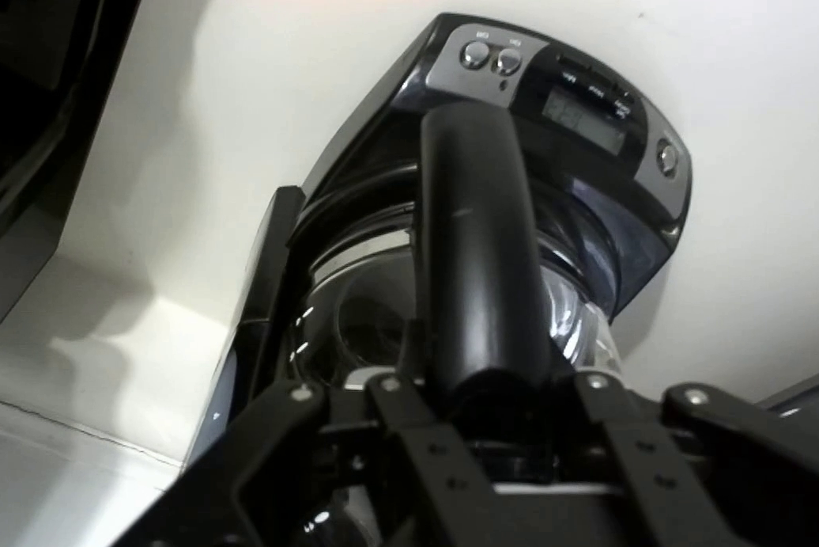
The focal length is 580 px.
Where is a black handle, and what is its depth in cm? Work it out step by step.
Location: (476, 252)
Opposite edges: (417, 258), (536, 245)
Size in pixels = √((536 - 417)² + (258 - 245)²) = 120 px
Actual size ≈ 3.0 cm
Depth = focal length × actual size / size in pixels = 580 × 3.0 / 120 = 14.5 cm
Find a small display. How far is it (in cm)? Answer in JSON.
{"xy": [564, 109], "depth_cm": 23.2}
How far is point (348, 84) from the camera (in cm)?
26.9
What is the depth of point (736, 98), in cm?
25.9
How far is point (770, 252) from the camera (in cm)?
31.6
